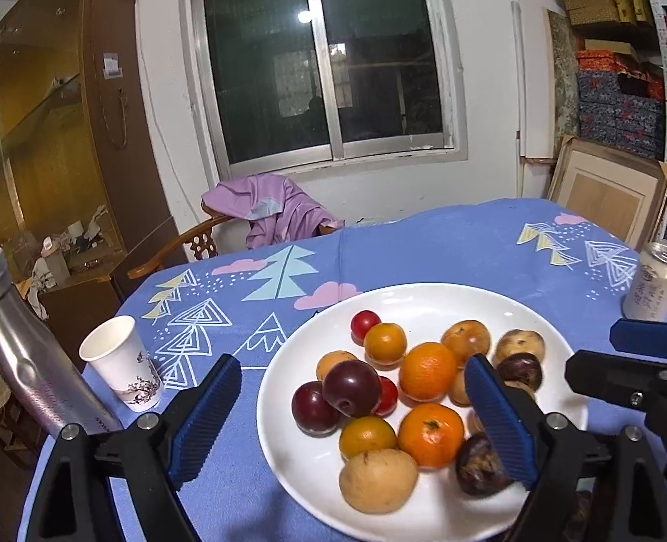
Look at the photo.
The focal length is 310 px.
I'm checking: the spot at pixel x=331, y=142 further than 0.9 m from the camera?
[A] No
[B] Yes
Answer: [B]
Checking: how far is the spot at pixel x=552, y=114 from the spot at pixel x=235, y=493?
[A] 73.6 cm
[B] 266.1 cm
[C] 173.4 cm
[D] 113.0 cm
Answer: [C]
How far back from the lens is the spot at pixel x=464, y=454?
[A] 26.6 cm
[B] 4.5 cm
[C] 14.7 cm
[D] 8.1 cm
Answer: [C]
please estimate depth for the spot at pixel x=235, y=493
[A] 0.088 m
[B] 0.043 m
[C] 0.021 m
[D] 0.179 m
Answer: [D]
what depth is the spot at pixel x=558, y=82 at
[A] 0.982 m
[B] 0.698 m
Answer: [A]
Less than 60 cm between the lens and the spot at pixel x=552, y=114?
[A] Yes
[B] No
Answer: [B]
